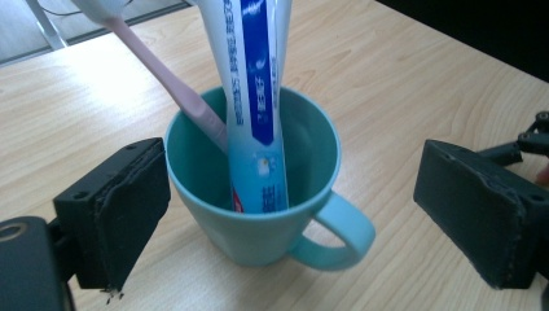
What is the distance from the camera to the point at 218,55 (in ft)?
0.42

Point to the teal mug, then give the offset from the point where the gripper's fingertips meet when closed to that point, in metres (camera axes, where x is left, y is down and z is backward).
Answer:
[259, 219], offset (0.016, 0.024, -0.004)

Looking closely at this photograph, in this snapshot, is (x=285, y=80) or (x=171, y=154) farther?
(x=285, y=80)

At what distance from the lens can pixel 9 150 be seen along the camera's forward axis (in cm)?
24.2

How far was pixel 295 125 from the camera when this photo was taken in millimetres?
176

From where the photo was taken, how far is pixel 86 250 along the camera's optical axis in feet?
0.20

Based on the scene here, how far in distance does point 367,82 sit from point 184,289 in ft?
0.94

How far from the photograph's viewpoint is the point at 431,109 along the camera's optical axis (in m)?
0.31

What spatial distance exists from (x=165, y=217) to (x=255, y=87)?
141 mm

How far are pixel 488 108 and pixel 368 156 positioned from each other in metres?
0.18

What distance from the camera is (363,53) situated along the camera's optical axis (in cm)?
36.7

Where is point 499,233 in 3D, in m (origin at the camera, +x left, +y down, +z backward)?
(-0.053, 0.018, -0.065)

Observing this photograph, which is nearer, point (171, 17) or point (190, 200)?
point (190, 200)

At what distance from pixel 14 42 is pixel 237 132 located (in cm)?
165.9

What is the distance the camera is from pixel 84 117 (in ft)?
0.89

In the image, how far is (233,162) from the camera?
14.6 centimetres

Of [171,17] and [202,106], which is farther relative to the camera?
[171,17]

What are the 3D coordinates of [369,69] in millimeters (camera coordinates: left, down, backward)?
(-118, -108, -349)
